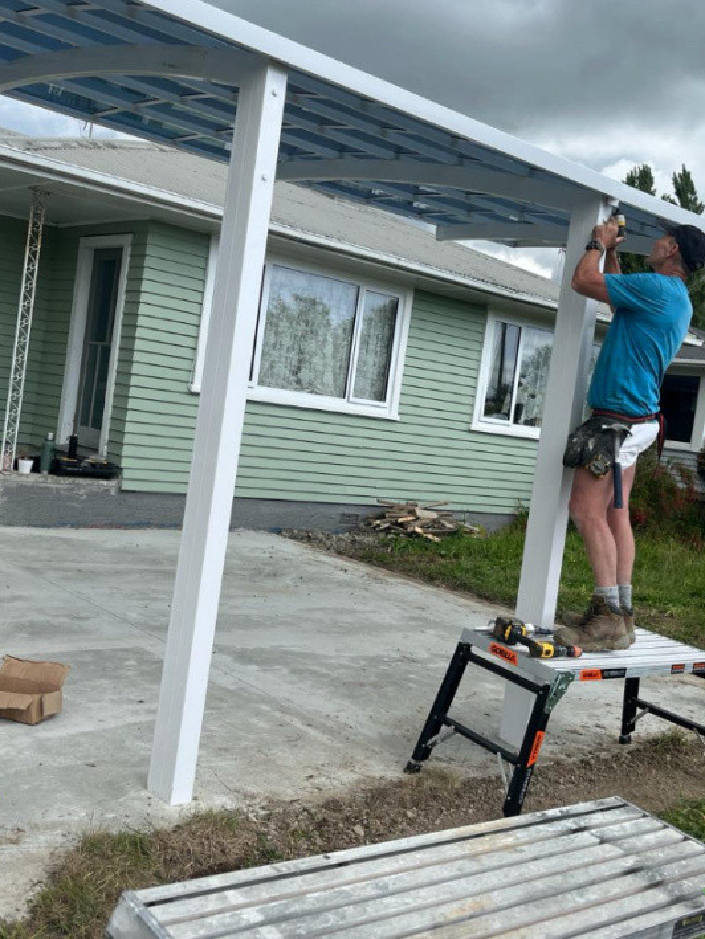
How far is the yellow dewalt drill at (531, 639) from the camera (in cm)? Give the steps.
Endpoints: (493, 626), (580, 655)
Real size: about 36.5 cm
Size in pixels = sqrt((580 - 493)^2 + (655 - 626)^2) = 92 px
Focal length: about 1010 px
Distance = focal length * real size / size in pixels = 1010 * 36.5 / 92 = 400.7 cm
